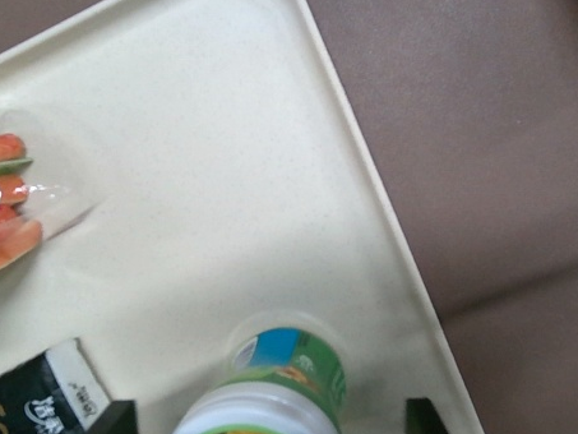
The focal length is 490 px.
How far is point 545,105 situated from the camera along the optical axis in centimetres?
19.3

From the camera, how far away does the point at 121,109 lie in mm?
216

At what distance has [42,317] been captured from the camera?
22.8 cm

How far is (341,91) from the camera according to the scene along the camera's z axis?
197 millimetres

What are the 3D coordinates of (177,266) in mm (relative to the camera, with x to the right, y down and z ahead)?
(-49, 22, 218)

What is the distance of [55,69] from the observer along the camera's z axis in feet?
0.717

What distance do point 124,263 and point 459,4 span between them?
178mm

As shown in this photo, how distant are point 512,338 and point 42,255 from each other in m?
0.210

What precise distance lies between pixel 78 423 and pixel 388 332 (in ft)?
0.439

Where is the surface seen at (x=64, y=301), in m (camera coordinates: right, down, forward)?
(-0.102, 0.039, 0.226)

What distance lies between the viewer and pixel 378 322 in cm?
20.7

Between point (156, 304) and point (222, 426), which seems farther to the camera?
point (156, 304)

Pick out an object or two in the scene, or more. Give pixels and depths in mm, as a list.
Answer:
- tray (212, 123): 211 mm

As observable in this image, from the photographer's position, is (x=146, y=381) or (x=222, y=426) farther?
(x=146, y=381)

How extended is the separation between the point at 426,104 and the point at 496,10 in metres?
0.044

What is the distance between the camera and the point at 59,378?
20.3 centimetres

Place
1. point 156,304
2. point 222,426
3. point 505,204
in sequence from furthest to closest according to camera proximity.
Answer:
point 156,304 → point 505,204 → point 222,426

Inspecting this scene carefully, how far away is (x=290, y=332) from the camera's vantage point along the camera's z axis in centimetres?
20.6
